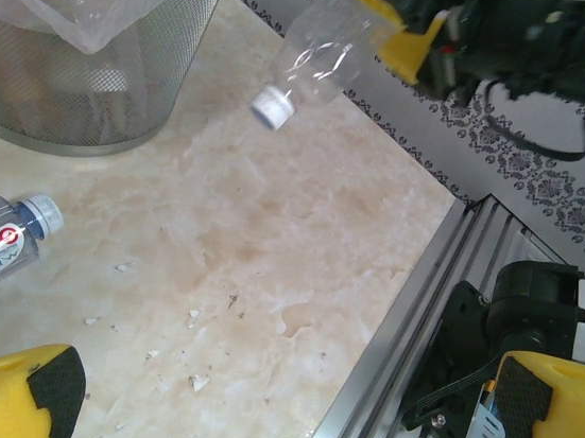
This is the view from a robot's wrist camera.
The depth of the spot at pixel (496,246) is 61.3 centimetres.
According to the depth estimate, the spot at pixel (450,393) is 39.5 centimetres from the camera.
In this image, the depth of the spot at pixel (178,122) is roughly 46.9 centimetres.
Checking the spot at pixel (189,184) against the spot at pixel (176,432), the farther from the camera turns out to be the spot at pixel (189,184).
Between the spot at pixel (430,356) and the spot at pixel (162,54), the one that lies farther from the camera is the spot at pixel (430,356).
